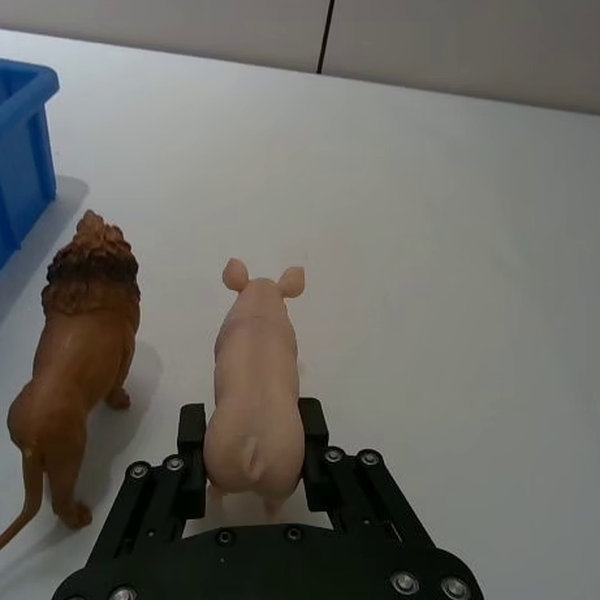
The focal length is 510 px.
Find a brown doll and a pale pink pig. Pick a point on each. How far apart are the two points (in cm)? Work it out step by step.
Brown doll: pixel (91, 293), depth ≈ 17.4 cm
Pale pink pig: pixel (254, 447), depth ≈ 14.8 cm
Difference across the image ≈ 7.0 cm
Depth difference = 17.4 − 14.8 = 2.6 cm
Distance = √(difference across the image² + depth difference²) = √(7.0² + 2.6²) = 7.5 cm
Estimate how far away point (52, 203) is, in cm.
30.4
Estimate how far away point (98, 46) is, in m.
0.464
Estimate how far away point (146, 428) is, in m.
0.202
